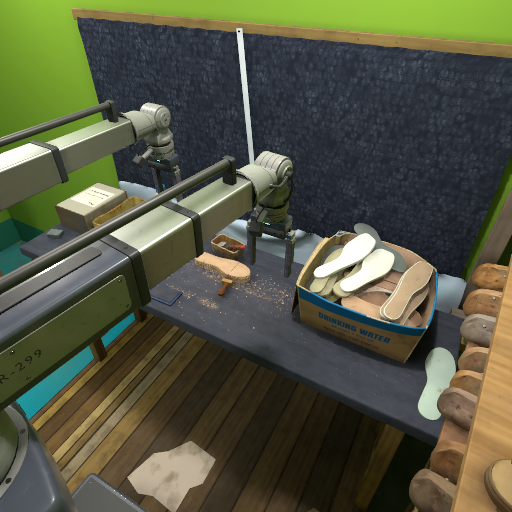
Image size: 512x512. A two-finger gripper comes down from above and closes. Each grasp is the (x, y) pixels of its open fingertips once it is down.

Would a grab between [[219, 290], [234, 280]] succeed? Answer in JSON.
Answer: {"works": false, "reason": "blocked"}

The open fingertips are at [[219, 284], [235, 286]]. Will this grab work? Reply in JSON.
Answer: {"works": true}

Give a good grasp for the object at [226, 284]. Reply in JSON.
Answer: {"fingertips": [[216, 285], [237, 288]]}

